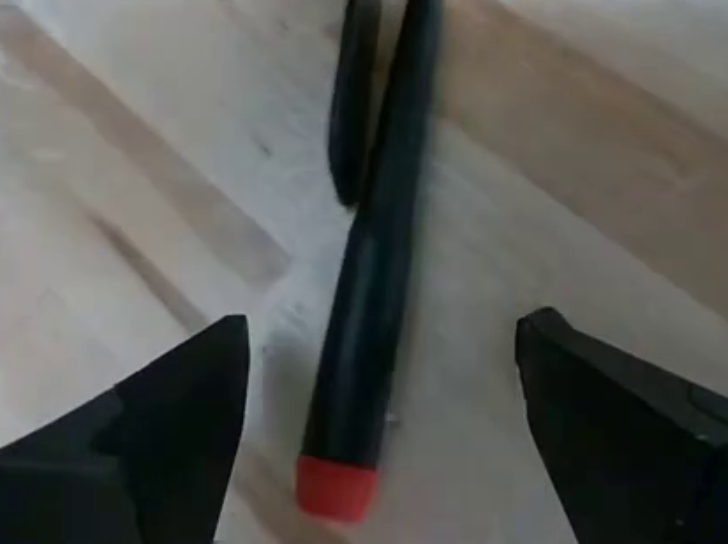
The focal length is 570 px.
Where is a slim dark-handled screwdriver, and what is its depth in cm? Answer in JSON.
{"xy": [371, 273], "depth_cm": 11.0}
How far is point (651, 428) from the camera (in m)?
0.07
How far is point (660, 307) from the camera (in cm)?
10.3
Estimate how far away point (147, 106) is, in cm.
13.8
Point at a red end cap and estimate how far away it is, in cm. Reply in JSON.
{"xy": [334, 488], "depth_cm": 10.1}
